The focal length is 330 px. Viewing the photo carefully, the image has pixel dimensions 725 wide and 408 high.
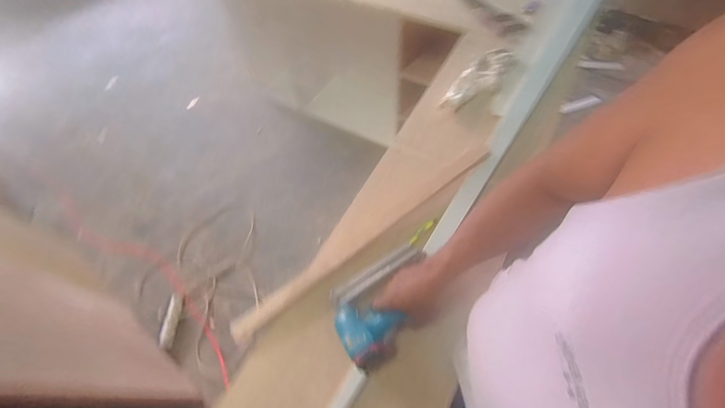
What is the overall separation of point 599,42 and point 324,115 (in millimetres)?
1839

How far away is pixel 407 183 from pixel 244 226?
1.196 meters

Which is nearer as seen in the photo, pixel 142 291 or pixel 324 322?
pixel 324 322

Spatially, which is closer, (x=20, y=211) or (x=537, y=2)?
(x=537, y=2)

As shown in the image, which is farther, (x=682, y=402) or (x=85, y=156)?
(x=85, y=156)

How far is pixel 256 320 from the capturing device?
2.196 feet

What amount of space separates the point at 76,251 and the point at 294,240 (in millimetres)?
1020

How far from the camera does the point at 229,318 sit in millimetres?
1432

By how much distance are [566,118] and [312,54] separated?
1.551 m

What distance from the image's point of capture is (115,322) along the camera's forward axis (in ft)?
4.153

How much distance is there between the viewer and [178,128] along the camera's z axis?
216.0 centimetres

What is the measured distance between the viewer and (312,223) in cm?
168.8

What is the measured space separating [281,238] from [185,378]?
700mm

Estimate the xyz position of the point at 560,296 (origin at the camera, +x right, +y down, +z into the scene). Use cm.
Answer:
(14.8, 6.9, 24.3)

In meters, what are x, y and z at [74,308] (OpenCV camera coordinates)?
(-1.014, 0.369, 1.153)

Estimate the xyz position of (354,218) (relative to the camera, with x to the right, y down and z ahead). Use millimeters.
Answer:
(-20, 36, 785)

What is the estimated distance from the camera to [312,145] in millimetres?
1945

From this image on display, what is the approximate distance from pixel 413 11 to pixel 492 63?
15.91 inches

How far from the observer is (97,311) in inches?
48.54

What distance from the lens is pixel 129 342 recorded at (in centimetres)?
123.1

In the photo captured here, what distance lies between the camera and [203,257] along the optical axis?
1.631 metres

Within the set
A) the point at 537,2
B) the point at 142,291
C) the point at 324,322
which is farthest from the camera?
the point at 142,291

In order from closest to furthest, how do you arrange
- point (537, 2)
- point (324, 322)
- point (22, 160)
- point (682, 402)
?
point (682, 402) < point (324, 322) < point (537, 2) < point (22, 160)
